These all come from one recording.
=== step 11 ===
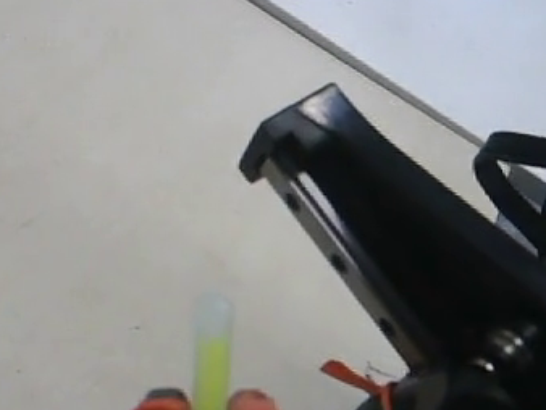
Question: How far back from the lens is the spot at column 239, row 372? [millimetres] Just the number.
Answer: 470

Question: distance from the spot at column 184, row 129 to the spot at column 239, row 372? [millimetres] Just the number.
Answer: 205

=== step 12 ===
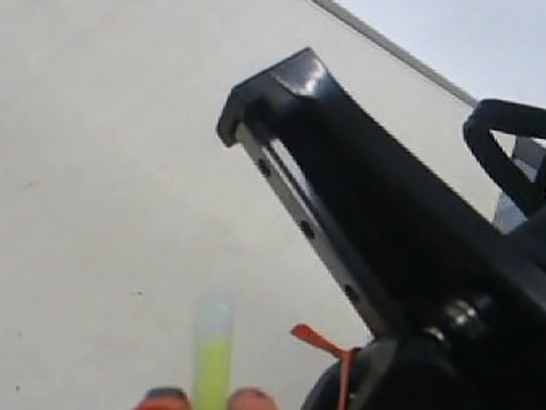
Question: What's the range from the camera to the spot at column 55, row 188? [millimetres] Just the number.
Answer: 476

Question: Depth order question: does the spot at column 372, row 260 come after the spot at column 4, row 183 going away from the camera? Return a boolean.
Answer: False

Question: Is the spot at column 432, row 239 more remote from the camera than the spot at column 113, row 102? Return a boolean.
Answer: False

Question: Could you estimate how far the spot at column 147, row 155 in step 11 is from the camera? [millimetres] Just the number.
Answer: 559

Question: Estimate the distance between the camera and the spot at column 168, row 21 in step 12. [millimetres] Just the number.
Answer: 628

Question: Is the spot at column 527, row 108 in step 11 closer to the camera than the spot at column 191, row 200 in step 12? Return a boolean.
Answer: False

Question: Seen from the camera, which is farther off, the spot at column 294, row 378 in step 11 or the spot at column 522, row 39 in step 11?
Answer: spot at column 522, row 39 in step 11

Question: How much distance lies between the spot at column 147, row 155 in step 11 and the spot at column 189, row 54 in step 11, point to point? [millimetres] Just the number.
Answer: 136

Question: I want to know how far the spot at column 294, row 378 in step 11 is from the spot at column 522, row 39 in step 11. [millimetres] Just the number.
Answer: 559

